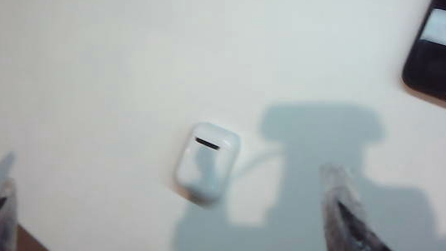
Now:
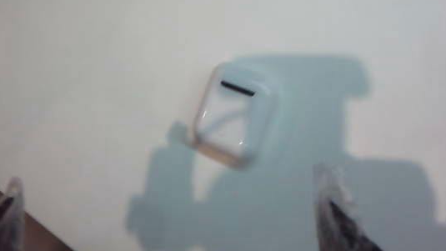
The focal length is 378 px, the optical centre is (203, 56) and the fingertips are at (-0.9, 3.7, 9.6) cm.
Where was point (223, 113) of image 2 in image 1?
[196, 162]
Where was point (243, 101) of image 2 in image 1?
[211, 153]
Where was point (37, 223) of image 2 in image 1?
[40, 245]
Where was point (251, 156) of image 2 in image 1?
[216, 196]
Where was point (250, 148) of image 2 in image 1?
[216, 189]
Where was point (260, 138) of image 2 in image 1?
[224, 182]
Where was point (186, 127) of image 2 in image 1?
[167, 173]
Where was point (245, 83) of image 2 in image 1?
[213, 140]
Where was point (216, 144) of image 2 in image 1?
[191, 187]
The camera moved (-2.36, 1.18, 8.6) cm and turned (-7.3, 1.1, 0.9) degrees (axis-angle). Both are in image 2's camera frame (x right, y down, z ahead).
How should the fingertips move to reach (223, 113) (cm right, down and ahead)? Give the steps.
Match in image 1: (196, 162)
Lens distortion: small
Corrected for the turn = (196, 162) rotated by (7.3, -1.1, -0.9) degrees = (190, 112)
Disparity in x = 190 − 223 = -33 px
Pixels from centre = 190 − 203 = -13 px
Depth = (focal length × move right − pixels from centre × move ahead) ÷ disparity = (378 × (-2.36) − (-13) × 8.6) ÷ (-33) = (-892.08 − (-111.8)) ÷ (-33) = -780.28 ÷ (-33) = 23.6 cm
Right of the camera = (x − centre x) × depth ÷ focal length = (223 − 203) × 23.6 ÷ 378 = 1.2 cm
Down from the camera = (y − centre y) × depth ÷ focal length = (113 − 56) × 23.6 ÷ 378 = 3.6 cm
Offset = (right, down, depth) − fingertips = (1.2, 3.6, 23.6) − (-0.9, 3.7, 9.6) = (2.1, -0.1, 14.0) cm
Is that point where the fingertips would close? no
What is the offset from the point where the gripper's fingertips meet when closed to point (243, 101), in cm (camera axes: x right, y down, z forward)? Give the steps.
Match in image 1: (211, 153)
Lens distortion: small
Corrected for the turn = (211, 153) rotated by (7.3, -1.1, -0.9) degrees = (205, 103)
Disparity in x = 205 − 243 = -38 px
Pixels from centre = 205 − 203 = 2 px
Depth = (focal length × move right − pixels from centre × move ahead) ÷ disparity = (378 × (-2.36) − 2 × 8.6) ÷ (-38) = (-892.08 − 17.2) ÷ (-38) = -909.28 ÷ (-38) = 23.9 cm
Right of the camera = (x − centre x) × depth ÷ focal length = (243 − 203) × 23.9 ÷ 378 = 2.5 cm
Down from the camera = (y − centre y) × depth ÷ focal length = (101 − 56) × 23.9 ÷ 378 = 2.8 cm
Offset = (right, down, depth) − fingertips = (2.5, 2.8, 23.9) − (-0.9, 3.7, 9.6) = (3.4, -0.9, 14.3) cm
Is that point where the fingertips would close? no
